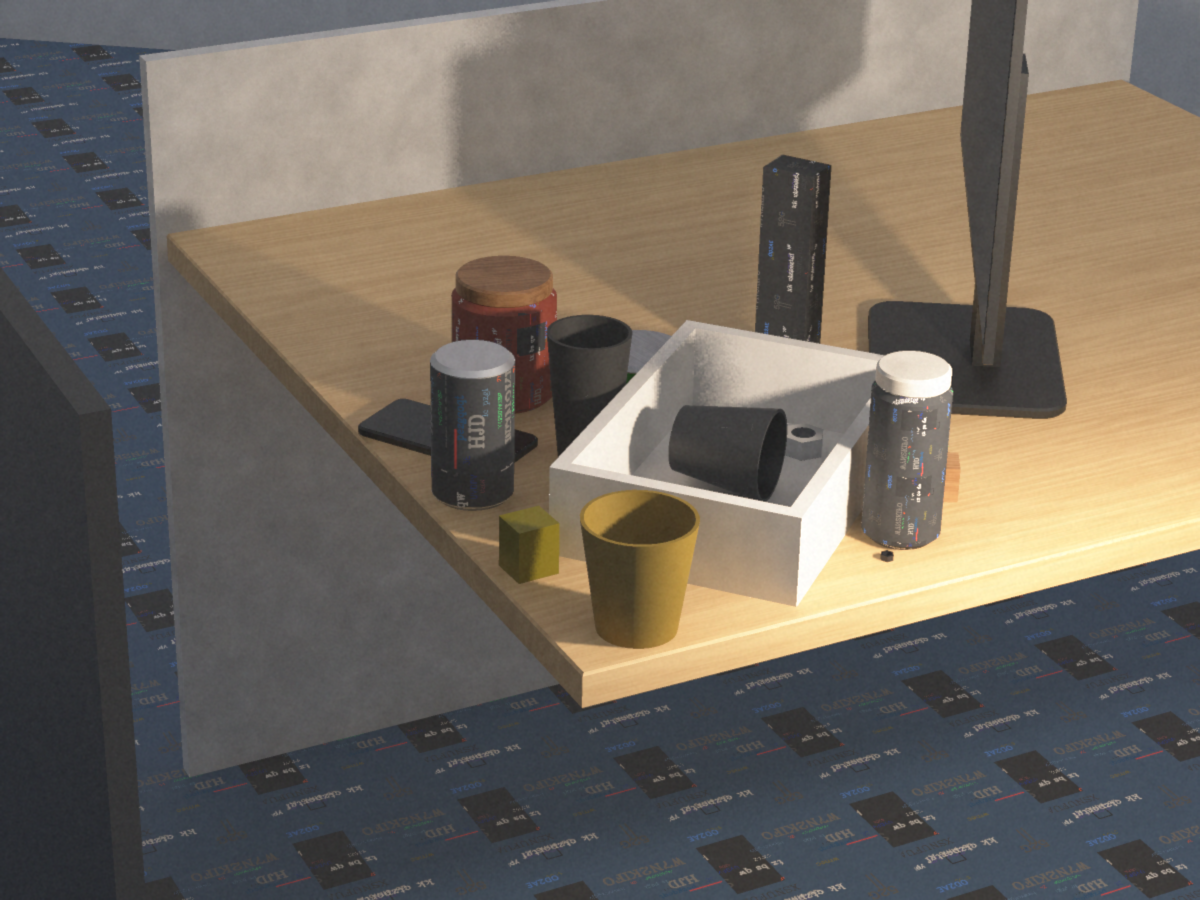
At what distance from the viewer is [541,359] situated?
2.22 meters

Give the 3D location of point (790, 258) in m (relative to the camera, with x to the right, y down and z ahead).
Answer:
(0.163, -0.164, 2.243)

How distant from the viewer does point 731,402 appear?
223.4 cm

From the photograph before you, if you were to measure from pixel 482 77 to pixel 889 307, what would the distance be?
20.42 inches

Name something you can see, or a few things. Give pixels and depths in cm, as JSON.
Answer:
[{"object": "monitor", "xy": [987, 176], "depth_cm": 211.7}]

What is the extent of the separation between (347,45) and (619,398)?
66.3cm

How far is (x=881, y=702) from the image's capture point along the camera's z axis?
3.02 m

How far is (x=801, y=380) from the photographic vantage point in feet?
7.22

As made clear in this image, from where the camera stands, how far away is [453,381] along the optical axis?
6.639 feet

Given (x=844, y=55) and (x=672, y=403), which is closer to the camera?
(x=672, y=403)

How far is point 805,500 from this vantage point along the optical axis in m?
1.94

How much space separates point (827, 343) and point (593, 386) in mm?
348

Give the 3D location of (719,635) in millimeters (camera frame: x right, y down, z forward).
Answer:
(87, 135, 1912)

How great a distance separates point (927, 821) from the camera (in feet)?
9.22

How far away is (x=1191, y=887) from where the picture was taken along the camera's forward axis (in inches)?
106.89

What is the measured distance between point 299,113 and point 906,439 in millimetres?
867

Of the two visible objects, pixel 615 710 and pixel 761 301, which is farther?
pixel 615 710

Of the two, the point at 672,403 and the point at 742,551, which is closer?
the point at 742,551
